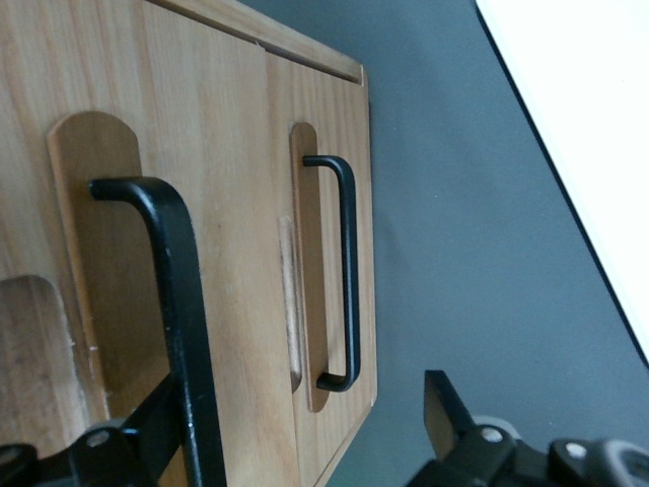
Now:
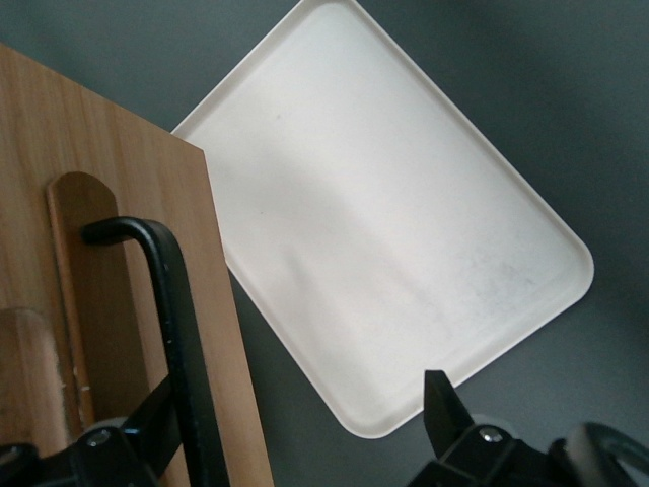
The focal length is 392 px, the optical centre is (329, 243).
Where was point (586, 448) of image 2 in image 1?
on the gripper
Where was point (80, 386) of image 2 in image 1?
moved
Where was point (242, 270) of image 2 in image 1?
[564, 162]
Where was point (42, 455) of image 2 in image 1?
on the gripper
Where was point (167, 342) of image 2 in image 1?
on the gripper
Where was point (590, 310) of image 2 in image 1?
out of view
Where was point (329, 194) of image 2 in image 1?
out of view
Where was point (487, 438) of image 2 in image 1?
on the gripper
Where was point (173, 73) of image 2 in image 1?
out of view
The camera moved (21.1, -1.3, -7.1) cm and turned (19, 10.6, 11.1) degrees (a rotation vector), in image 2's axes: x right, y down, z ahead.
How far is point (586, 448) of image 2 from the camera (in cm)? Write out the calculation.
In image 1: it moves with the camera, so can't triangulate
Depth by eye ≈ 8.7 cm
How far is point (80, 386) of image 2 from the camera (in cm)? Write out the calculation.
In image 1: it moved, so can't triangulate
Depth by eye ≈ 12.5 cm
